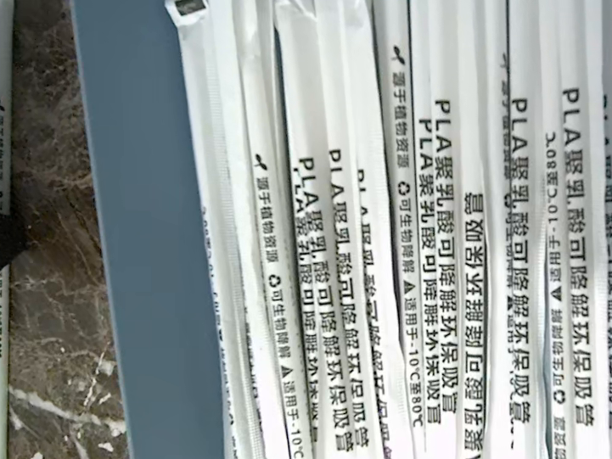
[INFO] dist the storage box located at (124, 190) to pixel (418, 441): 12.5 cm
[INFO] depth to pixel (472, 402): 17.1 cm
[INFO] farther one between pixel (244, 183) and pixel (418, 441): pixel (244, 183)
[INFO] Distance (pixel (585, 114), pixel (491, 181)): 3.3 cm
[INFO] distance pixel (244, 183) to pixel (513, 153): 9.8 cm
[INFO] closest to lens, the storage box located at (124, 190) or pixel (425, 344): pixel (425, 344)
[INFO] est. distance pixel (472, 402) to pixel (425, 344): 2.3 cm
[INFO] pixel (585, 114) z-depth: 14.8 cm
